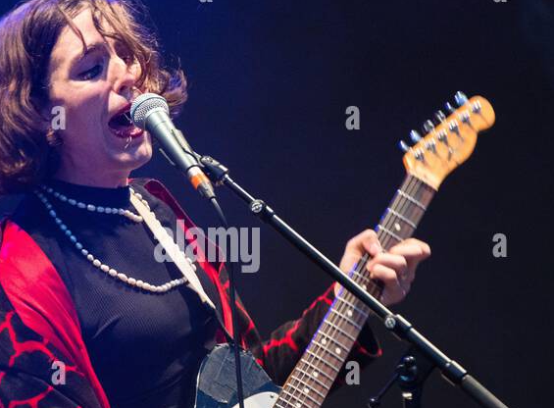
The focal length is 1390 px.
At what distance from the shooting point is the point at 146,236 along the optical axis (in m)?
3.04

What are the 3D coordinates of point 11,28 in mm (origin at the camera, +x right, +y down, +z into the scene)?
(-600, -395, 3140)

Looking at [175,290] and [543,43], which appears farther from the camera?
[543,43]

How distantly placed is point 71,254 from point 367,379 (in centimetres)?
109

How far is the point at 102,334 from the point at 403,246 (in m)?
0.66

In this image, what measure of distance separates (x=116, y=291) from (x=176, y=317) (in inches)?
5.6

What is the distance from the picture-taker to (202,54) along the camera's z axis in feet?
12.0

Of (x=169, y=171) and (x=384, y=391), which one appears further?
(x=169, y=171)

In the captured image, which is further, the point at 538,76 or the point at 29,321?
the point at 538,76

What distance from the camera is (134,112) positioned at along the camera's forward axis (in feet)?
8.93

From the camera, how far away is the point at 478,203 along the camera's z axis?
376 centimetres

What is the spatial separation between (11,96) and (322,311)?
845mm

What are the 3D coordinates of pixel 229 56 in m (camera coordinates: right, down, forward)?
(-0.12, -0.39, 3.68)

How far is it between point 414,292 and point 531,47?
720 millimetres

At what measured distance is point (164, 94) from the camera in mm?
3309

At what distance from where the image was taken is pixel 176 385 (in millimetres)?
2925

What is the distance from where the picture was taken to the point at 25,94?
3066mm

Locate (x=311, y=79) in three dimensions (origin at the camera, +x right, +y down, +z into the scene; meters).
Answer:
(0.09, -0.33, 3.72)

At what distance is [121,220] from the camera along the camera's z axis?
304 cm

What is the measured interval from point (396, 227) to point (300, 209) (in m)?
0.74

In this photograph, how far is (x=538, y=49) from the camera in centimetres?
375
